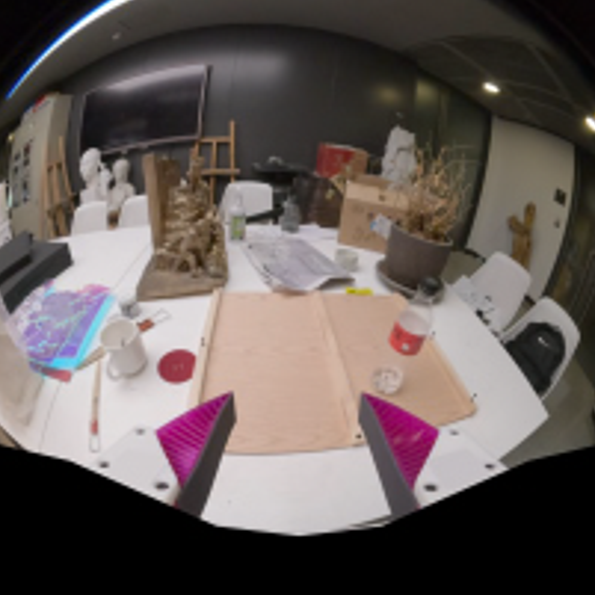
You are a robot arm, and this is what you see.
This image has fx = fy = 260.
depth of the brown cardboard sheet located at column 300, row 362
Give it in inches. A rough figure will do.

20 inches

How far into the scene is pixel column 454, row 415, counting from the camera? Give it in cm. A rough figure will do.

40 centimetres

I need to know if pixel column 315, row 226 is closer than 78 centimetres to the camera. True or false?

false

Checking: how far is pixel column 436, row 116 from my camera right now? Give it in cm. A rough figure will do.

232 centimetres

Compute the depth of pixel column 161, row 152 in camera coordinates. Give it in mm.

1987 millimetres

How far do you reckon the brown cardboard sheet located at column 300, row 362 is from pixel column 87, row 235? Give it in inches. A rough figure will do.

54 inches

